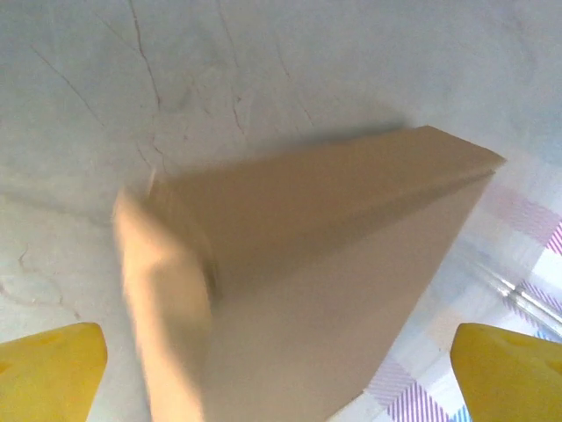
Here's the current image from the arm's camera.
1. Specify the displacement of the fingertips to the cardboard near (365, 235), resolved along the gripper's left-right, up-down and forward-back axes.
right 2.8 cm, up 1.7 cm, forward 2.9 cm
